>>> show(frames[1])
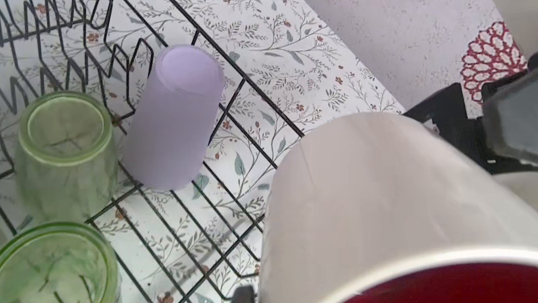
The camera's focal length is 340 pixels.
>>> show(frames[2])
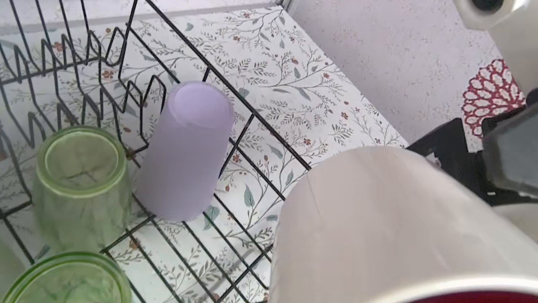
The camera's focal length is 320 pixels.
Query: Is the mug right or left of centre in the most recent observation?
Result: Right
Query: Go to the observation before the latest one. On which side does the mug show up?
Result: Right
